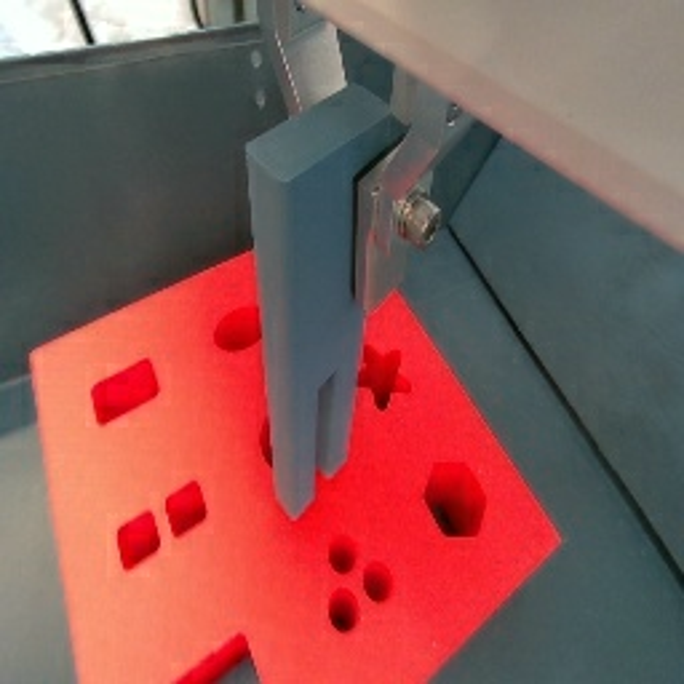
measured distance the board seen at column 508, row 549 to the point at column 450, row 439:
0.05 m
depth offset the point at column 199, row 57 relative to the point at column 354, row 305:
0.11 m
direct distance the point at column 121, row 538–the point at column 65, row 185:
0.17 m
the board seen at column 508, row 549 depth:
0.22 m
farther from camera (the point at column 121, row 538 vs the point at column 65, row 185):
the point at column 65, row 185
direct distance the point at column 354, row 305–the point at column 199, row 57:
0.19 m
estimated depth of the point at column 450, row 439:
0.25 m
